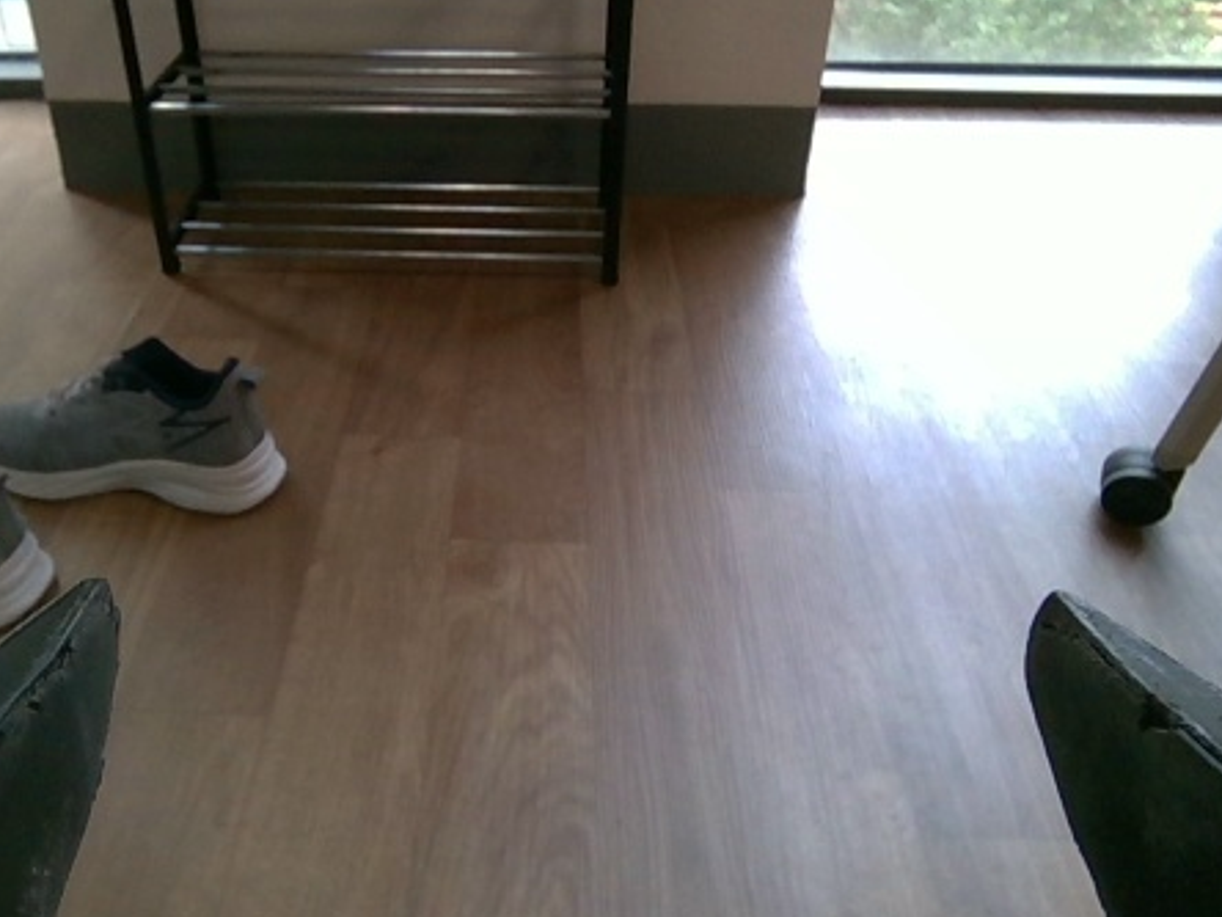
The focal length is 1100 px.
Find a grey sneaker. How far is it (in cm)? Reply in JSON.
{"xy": [163, 428], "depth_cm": 84.8}
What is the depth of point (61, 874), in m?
0.089
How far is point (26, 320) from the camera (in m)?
1.115
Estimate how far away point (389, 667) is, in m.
0.740
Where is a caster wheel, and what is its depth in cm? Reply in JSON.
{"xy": [1135, 486], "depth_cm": 84.6}
